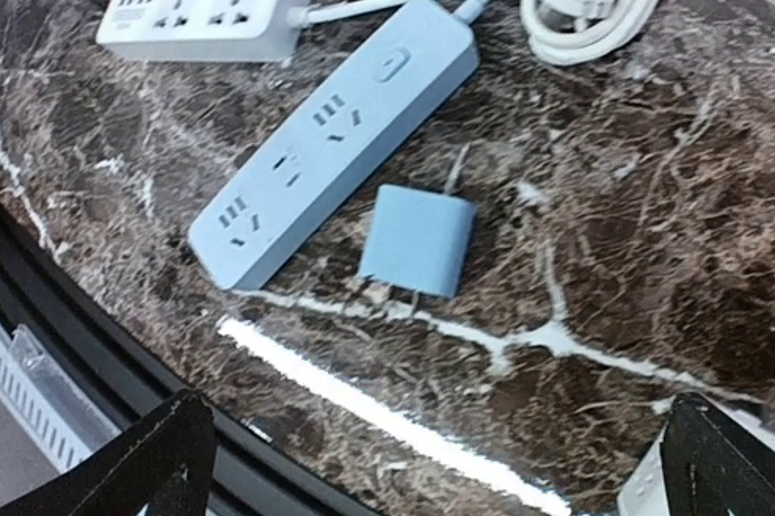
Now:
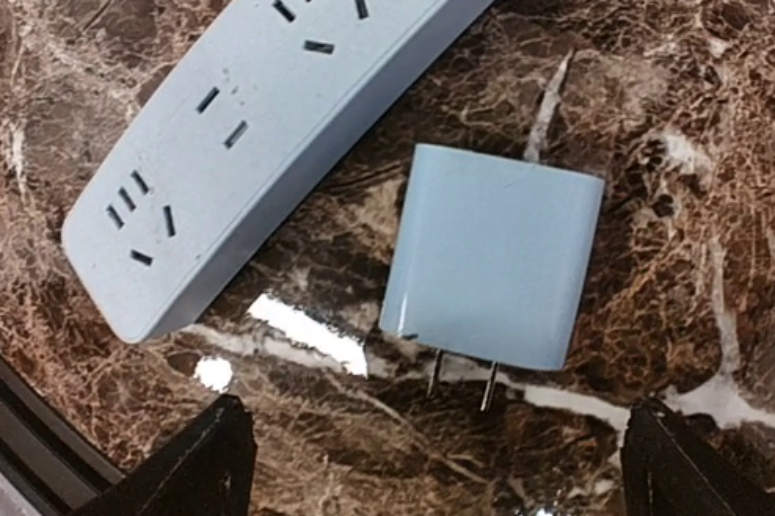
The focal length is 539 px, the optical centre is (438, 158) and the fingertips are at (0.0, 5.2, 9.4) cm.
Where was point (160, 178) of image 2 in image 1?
[252, 201]
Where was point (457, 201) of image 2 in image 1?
[397, 211]
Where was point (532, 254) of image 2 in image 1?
[429, 236]
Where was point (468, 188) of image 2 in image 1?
[403, 205]
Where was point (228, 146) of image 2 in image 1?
[288, 186]
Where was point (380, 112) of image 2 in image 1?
[367, 173]
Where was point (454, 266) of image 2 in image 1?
[392, 242]
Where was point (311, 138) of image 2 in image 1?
[329, 183]
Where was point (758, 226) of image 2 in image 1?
[575, 234]
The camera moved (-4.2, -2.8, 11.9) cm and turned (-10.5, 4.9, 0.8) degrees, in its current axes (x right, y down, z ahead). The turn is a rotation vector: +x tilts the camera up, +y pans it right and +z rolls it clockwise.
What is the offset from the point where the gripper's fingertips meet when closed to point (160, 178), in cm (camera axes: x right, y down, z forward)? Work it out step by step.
Same point in image 1: (252, 201)
Lens distortion: significant, but it mostly cancels in the depth
Corrected for the turn = (252, 201) rotated by (10.5, -4.9, -0.8) degrees = (198, 105)
Shift in y = 105 − 178 = -73 px
Pixels from centre = 105 − 158 = -53 px
Depth = (focal length × move down − pixels from centre × move ahead) / shift = (539 × (-2.8) − (-53) × 11.9) / (-73) = (-1509.2 − (-630.7)) / (-73) = -878.5 / (-73) = 12.0 cm
Right of the camera ≈ -6.8 cm
Down from the camera ≈ 0.5 cm
From the fingertips = (right, down, depth) − fingertips = (-6.8, 0.5, 12.0) − (0.0, 5.2, 9.4) = (-6.8, -4.7, 2.6) cm
Is that point where the fingertips would close? no
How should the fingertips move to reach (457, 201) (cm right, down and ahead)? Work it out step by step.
Same point in image 1: (397, 211)
Lens distortion: small
Corrected for the turn = (397, 211) rotated by (10.5, -4.9, -0.8) degrees = (350, 113)
Shift in x = 350 − 457 = -107 px
Pixels from centre = 350 − 438 = -88 px
Depth = (focal length × move right − pixels from centre × move ahead) / shift = (539 × (-4.2) − (-88) × 11.9) / (-107) = (-2263.8 − (-1047.2)) / (-107) = -1216.6 / (-107) = 11.4 cm
Right of the camera = (x − centre x) × depth / focal length = (457 − 438) × 11.4 / 539 = 0.4 cm
Down from the camera = (y − centre y) × depth / focal length = (201 − 158) × 11.4 / 539 = 0.9 cm
From the fingertips = (right, down, depth) − fingertips = (0.4, 0.9, 11.4) − (0.0, 5.2, 9.4) = (0.4, -4.3, 2.0) cm
Is that point where the fingertips would close? no
